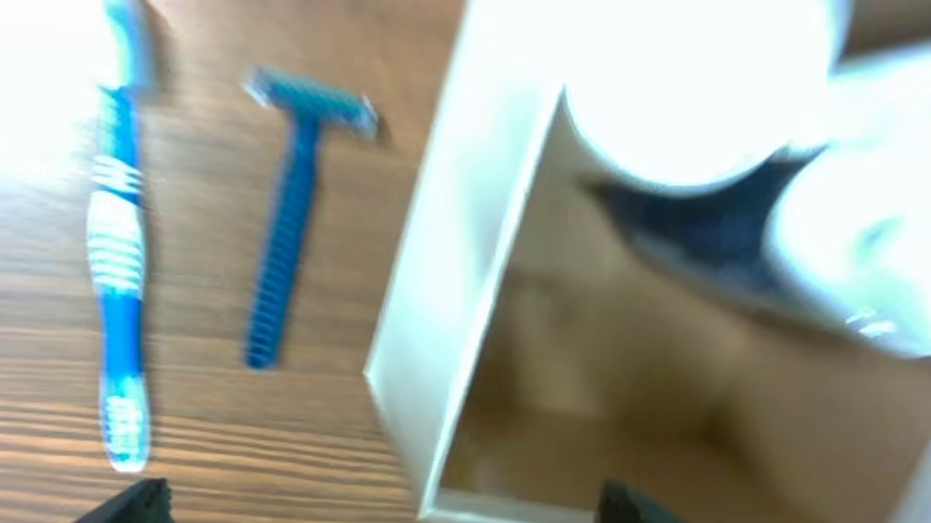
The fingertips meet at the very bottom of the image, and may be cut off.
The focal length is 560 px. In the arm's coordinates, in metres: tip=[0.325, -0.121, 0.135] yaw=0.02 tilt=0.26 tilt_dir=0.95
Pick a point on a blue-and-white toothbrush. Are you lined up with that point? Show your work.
Blue-and-white toothbrush: pixel (116, 215)
Where the gripper would land: (329, 304)
Error right in the image ~ -0.081 m
Error up in the image ~ 0.039 m
Image right, in the arm's axes = (cos(yaw), sin(yaw)) = (cos(0.02), sin(0.02)) = (1.000, 0.020)
Image up, in the arm's axes = (-sin(yaw), cos(yaw)) = (-0.020, 1.000)
Move = error right * image right + error up * image up = -0.081 * (1.000, 0.020) + 0.039 * (-0.020, 1.000) = (-0.082, 0.037) m
Goal = tip + move = (0.325, -0.121) + (-0.082, 0.037) = (0.243, -0.084) m
Distance to move = sqrt((-0.082)**2 + 0.037**2) = 0.090 m
Lined up (within 0.02 m)? 0.090 >= 0.02, so no
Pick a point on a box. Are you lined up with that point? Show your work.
Box: pixel (567, 372)
Where the gripper would land: (329, 304)
Error right in the image ~ 0.111 m
Error up in the image ~ -0.037 m
Image right, in the arm's axes = (cos(yaw), sin(yaw)) = (cos(0.02), sin(0.02)) = (1.000, 0.020)
Image up, in the arm's axes = (-sin(yaw), cos(yaw)) = (-0.020, 1.000)
Move = error right * image right + error up * image up = 0.111 * (1.000, 0.020) + (-0.037) * (-0.020, 1.000) = (0.112, -0.035) m
Goal = tip + move = (0.325, -0.121) + (0.112, -0.035) = (0.437, -0.156) m
Distance to move = sqrt(0.112**2 + (-0.035)**2) = 0.117 m
Lined up (within 0.02 m)? 0.117 >= 0.02, so no
